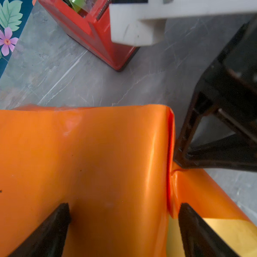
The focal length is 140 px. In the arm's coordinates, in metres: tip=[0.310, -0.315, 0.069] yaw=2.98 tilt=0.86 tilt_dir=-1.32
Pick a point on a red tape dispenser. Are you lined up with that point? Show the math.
Red tape dispenser: at (97, 29)
Going straight down, the gripper lands at: (127, 210)
Error right in the image ≈ -0.028 m
Error up in the image ≈ 0.153 m
Image right, in the arm's axes = (cos(yaw), sin(yaw)) = (cos(2.98), sin(2.98)) = (-0.987, 0.161)
Image up, in the arm's axes = (-sin(yaw), cos(yaw)) = (-0.161, -0.987)
Move = error right × image right + error up × image up = -0.028 × (-0.987, 0.161) + 0.153 × (-0.161, -0.987) = (0.003, -0.156) m
Goal = tip + move = (0.310, -0.315) + (0.003, -0.156) = (0.313, -0.471) m
Distance to move = √(0.003² + (-0.156)²) = 0.156 m
Lined up (within 0.02 m)? 0.156 ≥ 0.02, so no
